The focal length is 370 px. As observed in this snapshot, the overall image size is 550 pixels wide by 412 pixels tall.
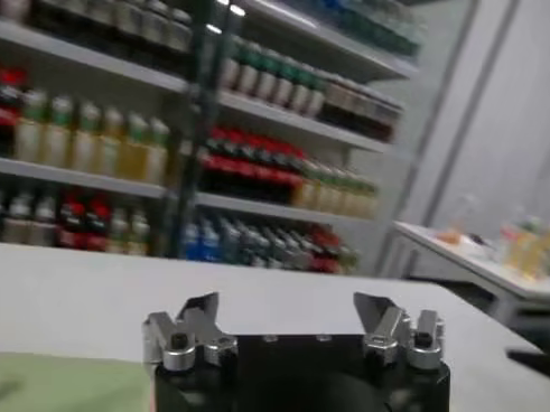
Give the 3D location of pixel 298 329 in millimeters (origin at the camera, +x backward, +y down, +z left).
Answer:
(-501, 168, -32)

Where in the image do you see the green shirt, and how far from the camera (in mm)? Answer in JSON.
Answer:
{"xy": [20, 386], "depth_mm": 287}

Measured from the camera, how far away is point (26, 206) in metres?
1.122

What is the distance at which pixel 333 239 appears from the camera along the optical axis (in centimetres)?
170.6

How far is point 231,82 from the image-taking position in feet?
4.215

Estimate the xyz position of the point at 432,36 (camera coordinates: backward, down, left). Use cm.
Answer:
(-161.6, -73.3, -68.3)

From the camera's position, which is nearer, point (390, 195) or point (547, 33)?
point (390, 195)

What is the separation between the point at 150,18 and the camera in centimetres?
112.2

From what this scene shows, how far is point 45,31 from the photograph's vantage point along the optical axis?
102.3cm

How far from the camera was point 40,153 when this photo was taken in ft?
3.515

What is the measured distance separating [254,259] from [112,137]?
2.300 ft

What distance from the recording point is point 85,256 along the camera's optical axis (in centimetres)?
49.7

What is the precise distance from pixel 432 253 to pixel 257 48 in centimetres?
98.9

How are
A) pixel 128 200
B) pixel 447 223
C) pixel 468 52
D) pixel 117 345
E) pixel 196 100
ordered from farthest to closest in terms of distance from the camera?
pixel 447 223 > pixel 468 52 > pixel 128 200 > pixel 196 100 > pixel 117 345

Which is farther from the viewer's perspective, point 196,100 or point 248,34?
point 248,34

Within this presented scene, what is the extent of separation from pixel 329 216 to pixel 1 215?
45.91 inches

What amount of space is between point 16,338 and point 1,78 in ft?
3.168

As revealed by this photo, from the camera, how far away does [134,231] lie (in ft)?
4.125
